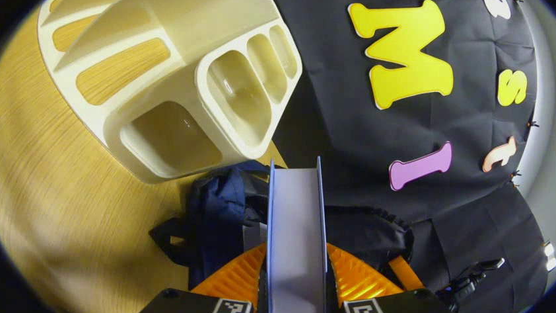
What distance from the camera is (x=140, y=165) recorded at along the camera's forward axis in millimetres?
176

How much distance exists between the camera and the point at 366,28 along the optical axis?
40.8cm

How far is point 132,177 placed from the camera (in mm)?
185

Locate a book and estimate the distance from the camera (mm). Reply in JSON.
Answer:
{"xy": [295, 249], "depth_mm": 113}

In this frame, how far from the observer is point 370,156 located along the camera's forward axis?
0.662 meters

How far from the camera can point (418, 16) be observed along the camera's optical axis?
352 millimetres

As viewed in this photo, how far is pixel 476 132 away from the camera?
556 millimetres

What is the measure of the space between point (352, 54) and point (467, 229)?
1012mm

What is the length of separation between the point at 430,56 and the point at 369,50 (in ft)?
0.686

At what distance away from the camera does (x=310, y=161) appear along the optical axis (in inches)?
28.26

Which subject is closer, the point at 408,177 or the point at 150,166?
the point at 150,166

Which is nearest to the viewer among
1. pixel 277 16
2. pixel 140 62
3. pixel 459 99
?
pixel 140 62

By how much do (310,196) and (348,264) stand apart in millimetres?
57

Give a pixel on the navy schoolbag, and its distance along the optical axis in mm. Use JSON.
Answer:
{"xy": [222, 216], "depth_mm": 273}

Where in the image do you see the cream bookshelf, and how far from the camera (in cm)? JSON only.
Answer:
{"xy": [170, 50], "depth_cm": 26.3}

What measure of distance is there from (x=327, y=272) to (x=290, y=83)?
0.817ft

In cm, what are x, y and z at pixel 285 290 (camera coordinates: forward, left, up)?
(9.5, -0.2, -8.5)

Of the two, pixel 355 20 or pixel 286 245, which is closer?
pixel 286 245

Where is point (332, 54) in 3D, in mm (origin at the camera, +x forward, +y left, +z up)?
(466, -133, 298)

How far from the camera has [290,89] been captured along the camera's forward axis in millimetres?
262
